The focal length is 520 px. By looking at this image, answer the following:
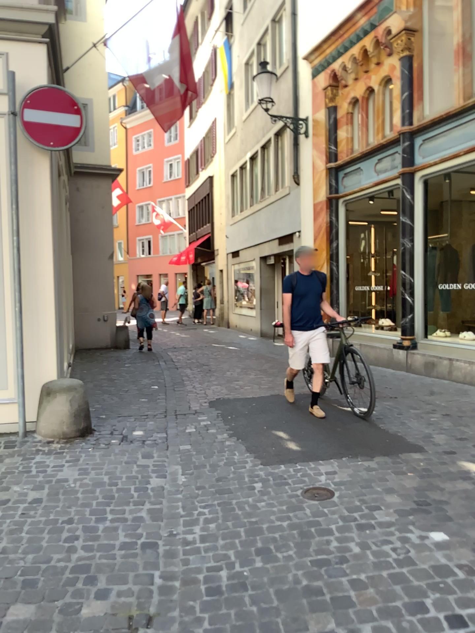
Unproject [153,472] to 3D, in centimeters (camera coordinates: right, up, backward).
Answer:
(-60, -112, -371)

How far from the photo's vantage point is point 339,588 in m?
2.28

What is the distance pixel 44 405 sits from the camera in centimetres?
450

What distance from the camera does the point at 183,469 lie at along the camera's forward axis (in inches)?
148

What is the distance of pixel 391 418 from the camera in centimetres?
493

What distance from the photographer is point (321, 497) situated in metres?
3.21

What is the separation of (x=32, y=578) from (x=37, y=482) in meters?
1.16

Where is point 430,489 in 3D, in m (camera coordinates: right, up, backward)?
(1.20, -1.09, -3.27)

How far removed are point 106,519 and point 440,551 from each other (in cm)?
179

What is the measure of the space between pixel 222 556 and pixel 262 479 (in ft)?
3.20

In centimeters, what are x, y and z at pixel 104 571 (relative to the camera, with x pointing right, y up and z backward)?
(-64, -121, -247)

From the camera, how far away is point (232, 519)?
9.78 feet

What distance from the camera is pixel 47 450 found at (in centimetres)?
413

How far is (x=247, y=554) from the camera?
103 inches

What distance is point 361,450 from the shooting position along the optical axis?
405 centimetres
